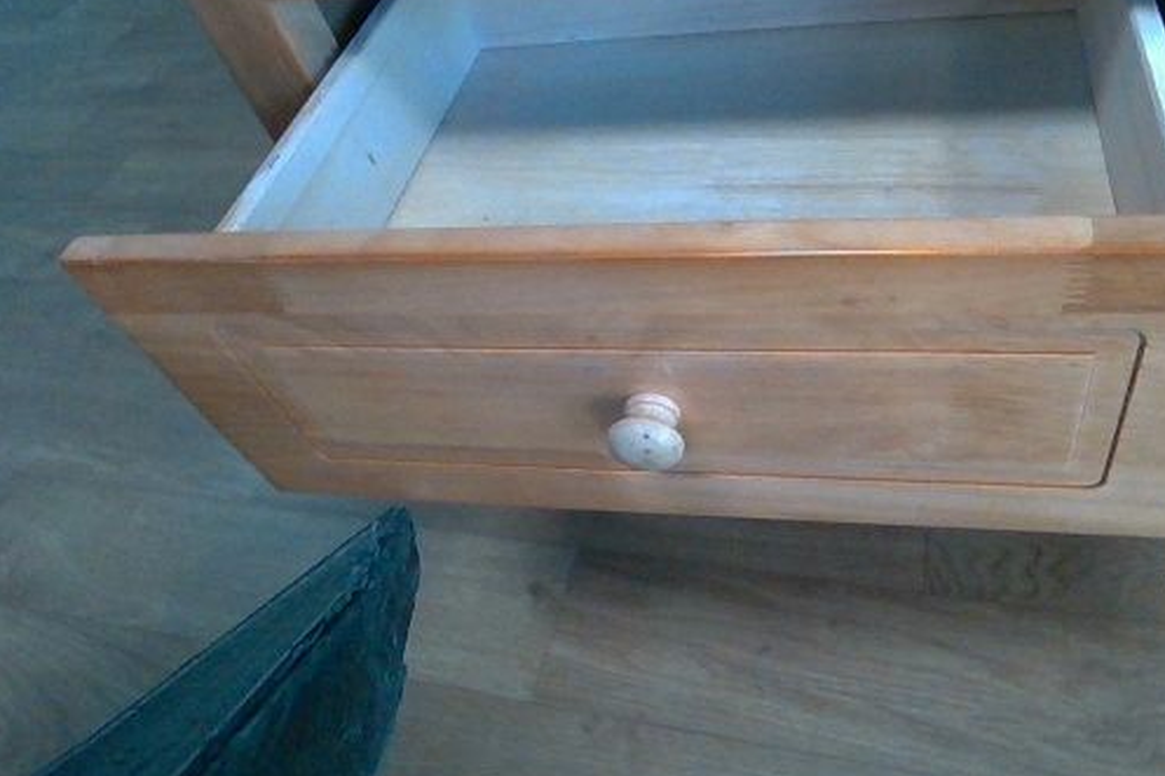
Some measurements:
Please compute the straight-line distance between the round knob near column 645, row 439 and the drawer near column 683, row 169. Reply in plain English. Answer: A string stretched from the round knob near column 645, row 439 to the drawer near column 683, row 169 would measure 193 mm.
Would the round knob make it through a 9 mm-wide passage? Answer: no
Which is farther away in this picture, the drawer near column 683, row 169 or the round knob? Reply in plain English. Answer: Between the drawer near column 683, row 169 and the round knob, the greater distance from the camera belongs to the drawer.
